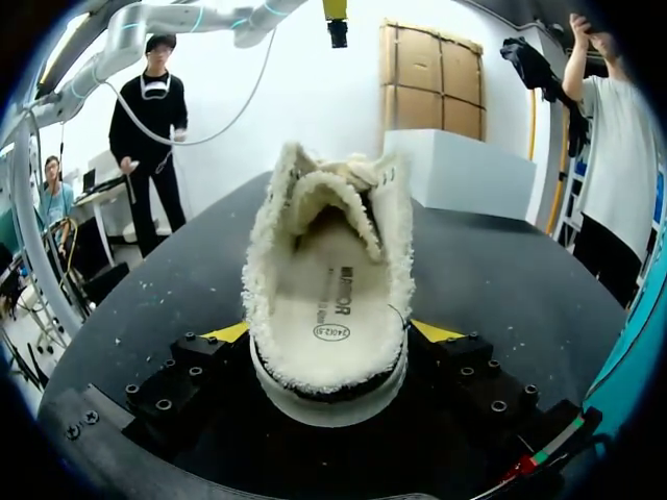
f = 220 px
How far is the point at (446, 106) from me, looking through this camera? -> 1137 mm
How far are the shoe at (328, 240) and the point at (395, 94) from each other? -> 1432 mm
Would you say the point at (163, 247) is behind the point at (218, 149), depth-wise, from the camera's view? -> no
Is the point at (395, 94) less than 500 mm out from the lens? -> no
